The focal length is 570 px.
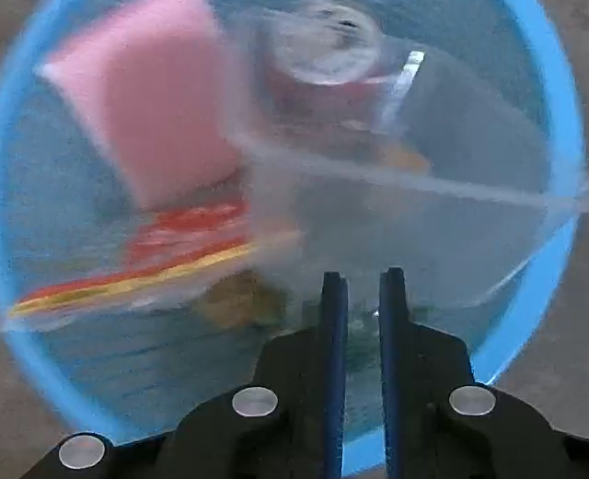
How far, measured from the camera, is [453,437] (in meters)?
0.08

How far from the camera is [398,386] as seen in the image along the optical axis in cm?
8.8

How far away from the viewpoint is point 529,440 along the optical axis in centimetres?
6.9

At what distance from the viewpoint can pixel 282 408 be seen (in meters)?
0.08

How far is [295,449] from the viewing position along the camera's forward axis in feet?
0.25

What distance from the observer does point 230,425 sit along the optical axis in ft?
0.26

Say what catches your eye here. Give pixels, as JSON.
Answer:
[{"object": "clear container", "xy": [428, 193]}, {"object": "blue basket", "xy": [5, 101]}]

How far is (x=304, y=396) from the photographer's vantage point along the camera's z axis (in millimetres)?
88

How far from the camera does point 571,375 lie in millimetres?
320
